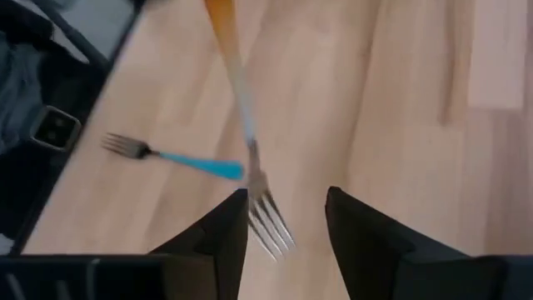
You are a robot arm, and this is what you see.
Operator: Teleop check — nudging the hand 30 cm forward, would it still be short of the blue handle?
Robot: Nope
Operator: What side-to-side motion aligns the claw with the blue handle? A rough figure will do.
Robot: Approximately 5 cm to the left.
